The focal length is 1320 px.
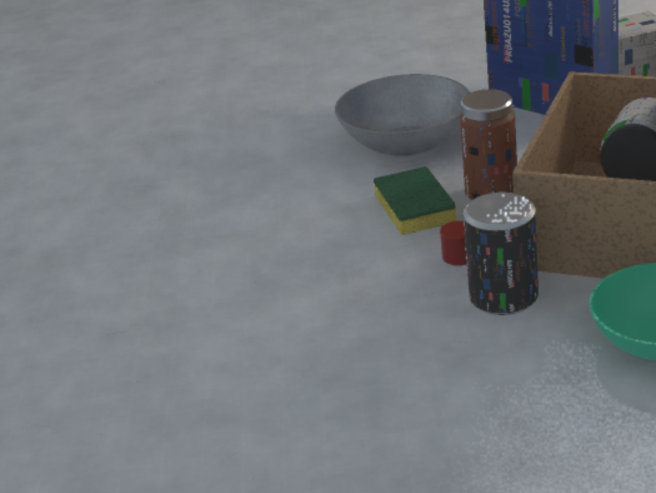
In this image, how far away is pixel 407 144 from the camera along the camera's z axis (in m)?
1.662

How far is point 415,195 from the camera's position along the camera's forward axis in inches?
61.69

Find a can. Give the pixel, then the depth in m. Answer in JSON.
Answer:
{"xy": [501, 253], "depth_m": 1.333}

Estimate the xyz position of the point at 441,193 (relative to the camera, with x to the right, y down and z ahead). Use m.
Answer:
(0.135, -0.063, 1.565)

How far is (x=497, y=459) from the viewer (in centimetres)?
118.1

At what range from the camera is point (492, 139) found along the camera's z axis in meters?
1.526

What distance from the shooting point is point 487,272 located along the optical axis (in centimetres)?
134.9

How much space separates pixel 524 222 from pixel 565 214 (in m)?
0.086

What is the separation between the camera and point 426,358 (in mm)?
1327

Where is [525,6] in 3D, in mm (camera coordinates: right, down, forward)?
(255, -310, 1708)

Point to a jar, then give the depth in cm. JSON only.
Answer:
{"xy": [641, 140], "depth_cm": 140.6}

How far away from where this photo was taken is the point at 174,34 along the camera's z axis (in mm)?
2178

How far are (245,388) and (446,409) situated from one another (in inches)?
8.15

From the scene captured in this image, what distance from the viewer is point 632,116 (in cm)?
142.9
